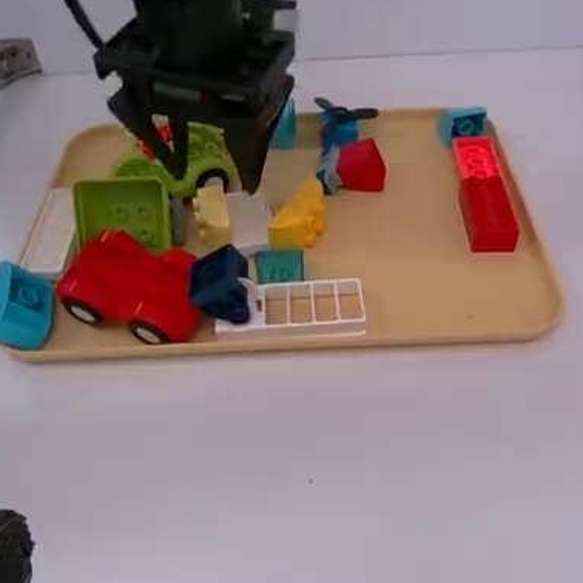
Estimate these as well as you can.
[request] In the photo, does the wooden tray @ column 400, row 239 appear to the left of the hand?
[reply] nope
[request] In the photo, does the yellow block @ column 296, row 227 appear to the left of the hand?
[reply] yep
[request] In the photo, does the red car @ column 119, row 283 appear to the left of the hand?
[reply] yep
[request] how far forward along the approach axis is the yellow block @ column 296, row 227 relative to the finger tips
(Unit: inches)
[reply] 13.5
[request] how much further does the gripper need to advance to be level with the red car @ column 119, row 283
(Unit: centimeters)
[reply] 28.5
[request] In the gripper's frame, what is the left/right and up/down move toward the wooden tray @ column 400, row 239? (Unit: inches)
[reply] right: 2.3, down: 2.8
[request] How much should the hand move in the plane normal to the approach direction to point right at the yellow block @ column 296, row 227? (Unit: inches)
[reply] left: 0.7, down: 2.2
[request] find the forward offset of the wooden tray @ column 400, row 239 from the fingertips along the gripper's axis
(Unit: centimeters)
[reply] 36.6
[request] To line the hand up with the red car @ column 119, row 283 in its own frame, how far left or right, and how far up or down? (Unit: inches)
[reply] left: 5.0, down: 2.9
